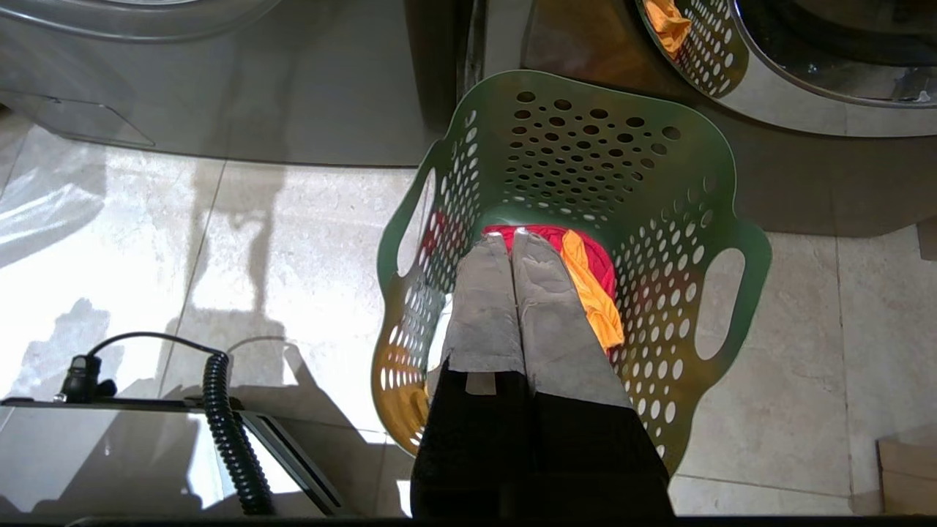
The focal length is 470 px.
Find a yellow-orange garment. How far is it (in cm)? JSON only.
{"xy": [603, 315], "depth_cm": 57.0}
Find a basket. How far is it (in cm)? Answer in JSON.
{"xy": [564, 152], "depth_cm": 58.1}
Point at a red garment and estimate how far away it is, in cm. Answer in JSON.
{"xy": [600, 262], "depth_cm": 64.0}
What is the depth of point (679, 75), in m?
0.44
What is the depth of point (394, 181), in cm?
78.2
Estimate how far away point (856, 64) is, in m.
0.40
